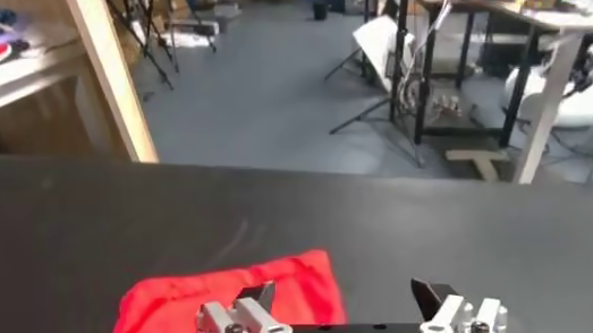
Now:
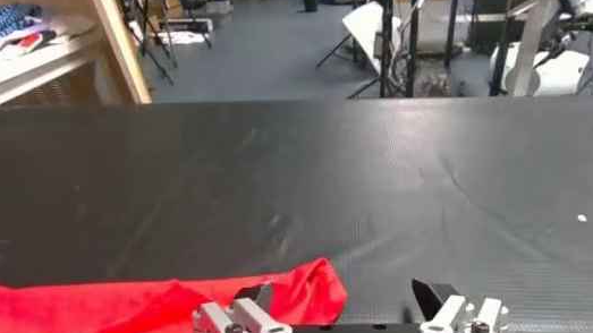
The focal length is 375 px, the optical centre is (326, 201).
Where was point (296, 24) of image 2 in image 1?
[304, 32]
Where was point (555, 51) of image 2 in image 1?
[581, 84]
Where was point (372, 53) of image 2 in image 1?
[383, 72]
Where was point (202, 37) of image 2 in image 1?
[207, 41]
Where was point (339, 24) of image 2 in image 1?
[349, 35]
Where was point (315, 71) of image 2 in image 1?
[323, 84]
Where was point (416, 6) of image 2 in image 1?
[433, 28]
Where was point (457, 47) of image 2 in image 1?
[469, 67]
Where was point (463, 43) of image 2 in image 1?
[475, 64]
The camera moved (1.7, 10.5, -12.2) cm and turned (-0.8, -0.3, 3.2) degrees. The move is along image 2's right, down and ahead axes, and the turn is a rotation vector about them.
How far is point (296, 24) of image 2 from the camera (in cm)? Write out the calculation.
Same point in image 1: (304, 32)
Lens distortion: small
With the camera's turn undone = (304, 32) rotated by (0.8, 0.3, -3.2) degrees = (296, 27)
Parallax in y = 27 - 24 = 3 px, too small to triangulate
Depth by eye: about 456.4 cm
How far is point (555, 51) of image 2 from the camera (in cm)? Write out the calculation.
Same point in image 1: (581, 84)
Lens distortion: small
With the camera's turn undone = (581, 84) rotated by (0.8, 0.3, -3.2) degrees = (578, 64)
Parallax in x = 578 - 555 = 23 px
Pixels from centre = 578 - 326 = 252 px
Depth = (focal length * move right - pixels from centre * move ahead) / parallax = (375 * 1.7 - 252 * (-12.2)) / 23 = (637.5 - (-3074.4)) / 23 = 3711.9 / 23 = 161.4 cm
